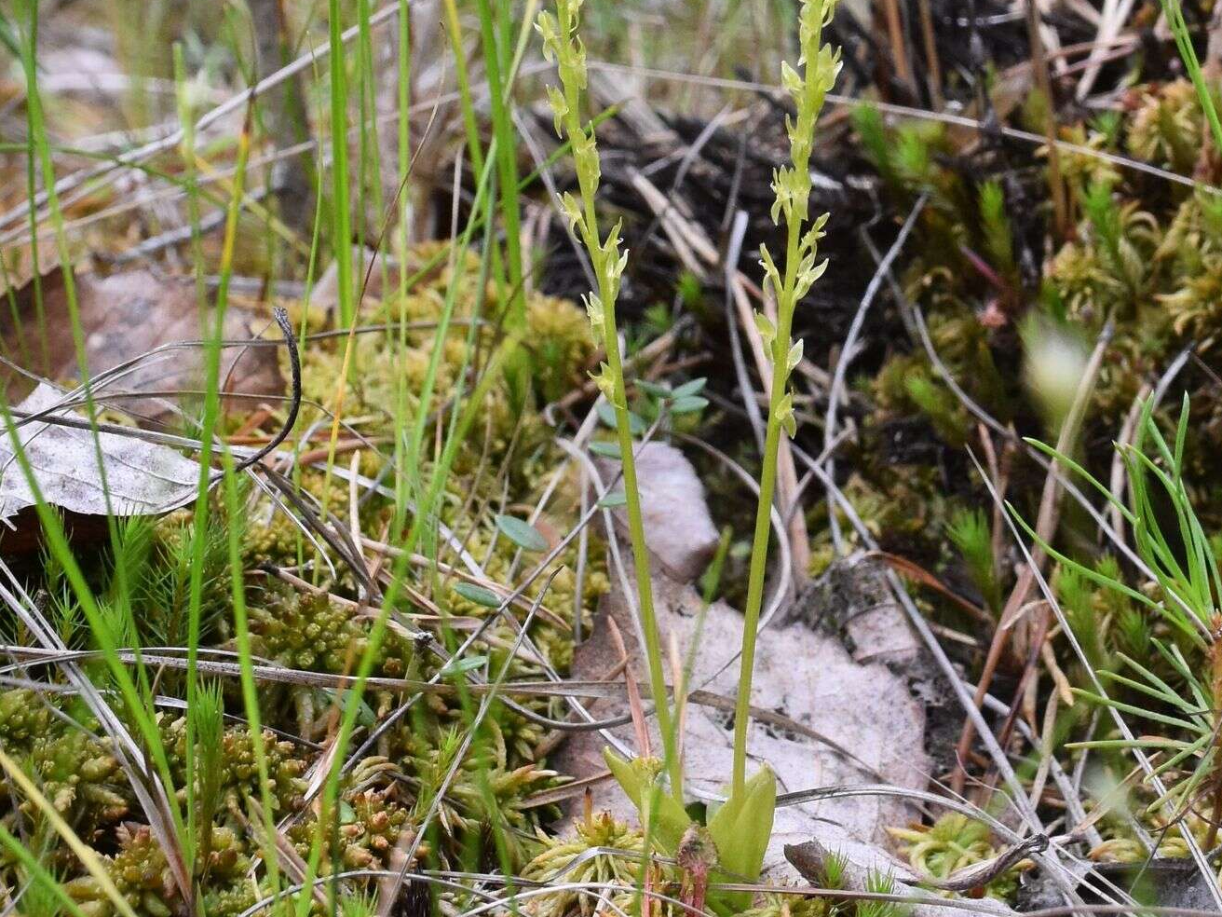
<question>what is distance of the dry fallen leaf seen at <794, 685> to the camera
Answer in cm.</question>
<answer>24.7 centimeters</answer>
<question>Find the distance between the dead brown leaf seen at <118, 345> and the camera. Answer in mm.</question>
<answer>280 millimeters</answer>
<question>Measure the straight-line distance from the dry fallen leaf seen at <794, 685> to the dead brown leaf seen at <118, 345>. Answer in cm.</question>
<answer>10.0 centimeters</answer>
